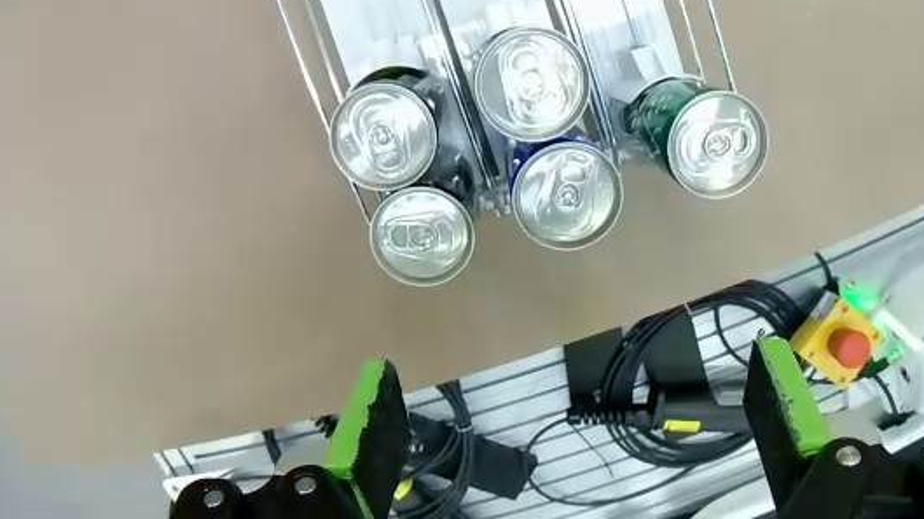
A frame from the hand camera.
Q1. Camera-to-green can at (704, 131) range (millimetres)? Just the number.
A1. 286

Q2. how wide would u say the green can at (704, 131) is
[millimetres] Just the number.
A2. 51

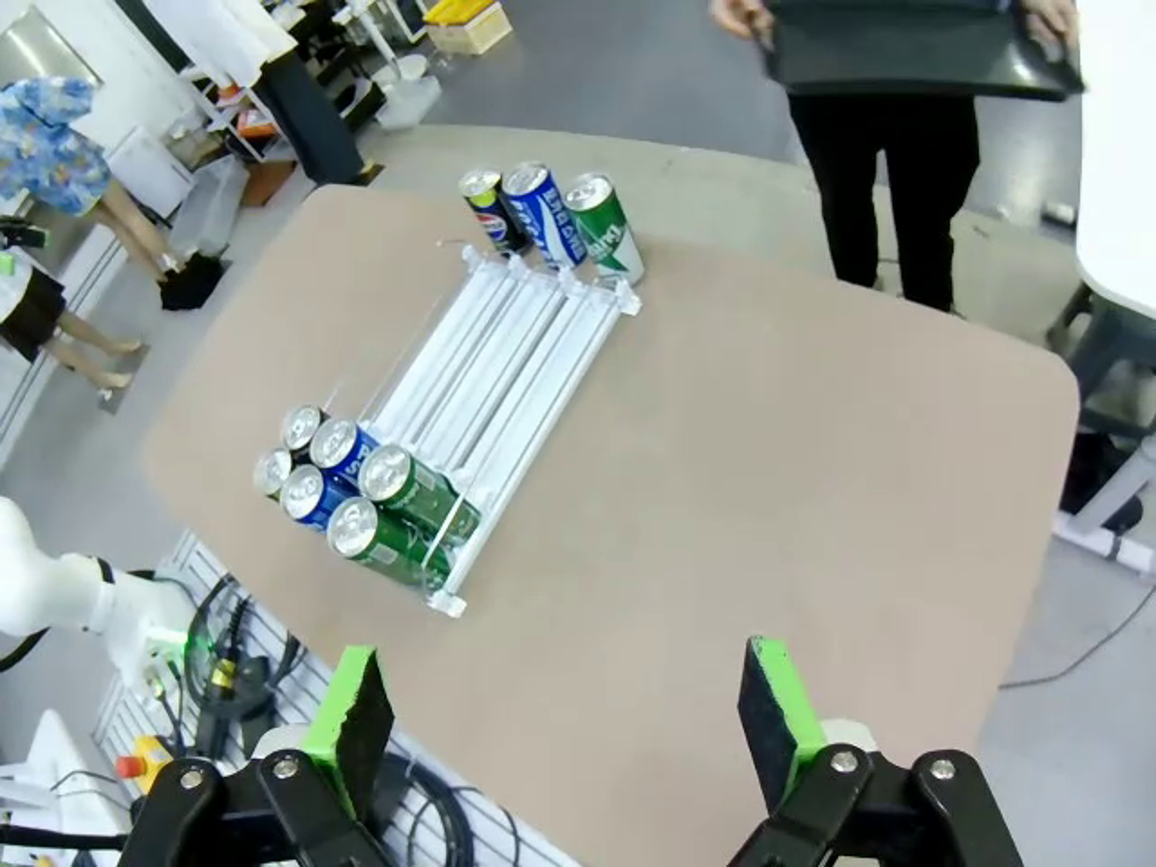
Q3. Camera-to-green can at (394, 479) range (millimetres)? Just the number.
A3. 528

